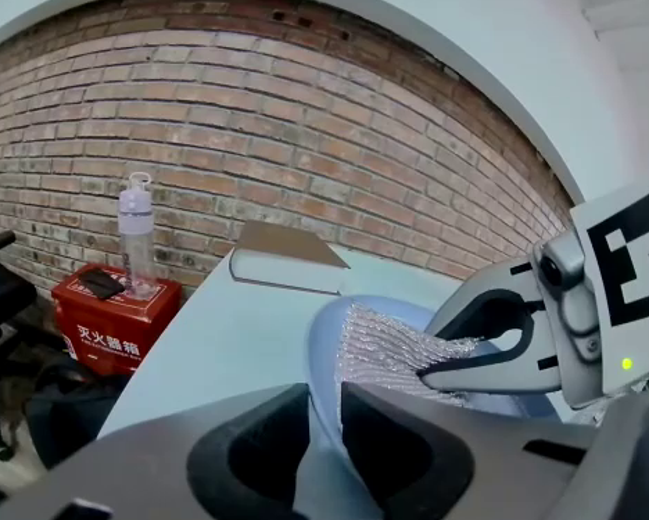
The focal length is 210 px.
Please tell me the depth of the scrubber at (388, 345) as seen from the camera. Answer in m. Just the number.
0.155

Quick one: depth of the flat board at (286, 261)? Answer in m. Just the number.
0.279

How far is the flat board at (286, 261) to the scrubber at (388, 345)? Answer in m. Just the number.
0.175

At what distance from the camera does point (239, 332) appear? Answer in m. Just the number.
0.184

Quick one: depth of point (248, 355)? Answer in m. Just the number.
0.162

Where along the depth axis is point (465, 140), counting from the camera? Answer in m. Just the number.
0.633

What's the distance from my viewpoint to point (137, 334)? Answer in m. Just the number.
0.402

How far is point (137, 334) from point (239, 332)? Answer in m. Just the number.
0.459

